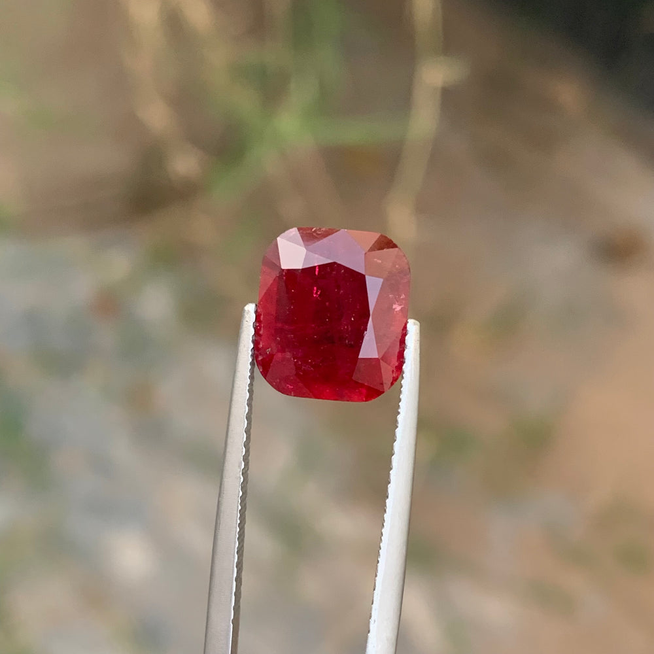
A gripper closing on the cushion cut gemstone near (331, 313) needs an opening of about 1.0 cm.
Measured from the camera, the cushion cut gemstone near (331, 313) is 6.2 cm away.
